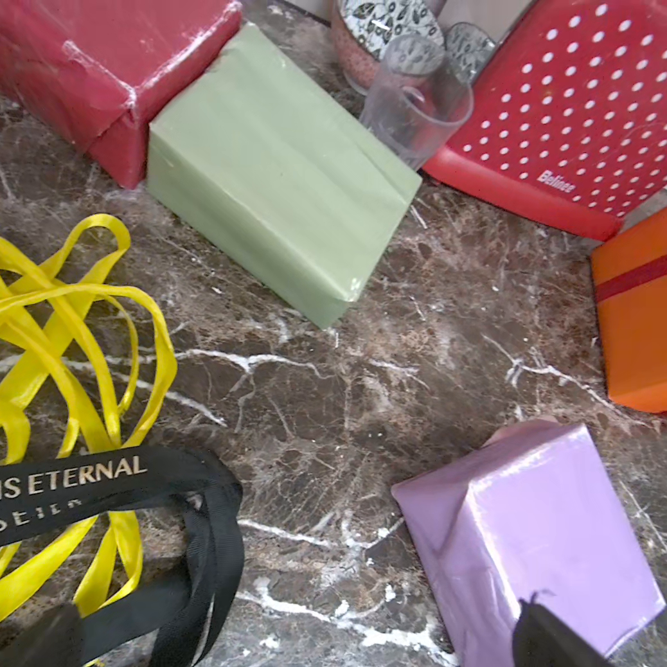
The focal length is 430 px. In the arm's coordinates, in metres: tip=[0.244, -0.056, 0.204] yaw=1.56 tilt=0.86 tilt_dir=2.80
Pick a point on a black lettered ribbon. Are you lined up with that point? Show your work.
Black lettered ribbon: at (18, 483)
Where the gripper would land if lowered straight down: (188, 576)
Offset right in the image ≈ -0.097 m
Offset up in the image ≈ 0.047 m
Image right, in the arm's axes = (cos(yaw), sin(yaw)) = (cos(1.56), sin(1.56)) = (0.011, 1.000)
Image up, in the arm's axes = (-sin(yaw), cos(yaw)) = (-1.000, 0.011)
Move = offset right × image right + offset up × image up = -0.097 × (0.011, 1.000) + 0.047 × (-1.000, 0.011) = (-0.048, -0.096) m
Goal = tip + move = (0.244, -0.056) + (-0.048, -0.096) = (0.196, -0.152) m
Length of the move = √((-0.048)² + (-0.096)²) = 0.107 m
Lined up (within 0.02 m)? 0.107 ≥ 0.02, so no
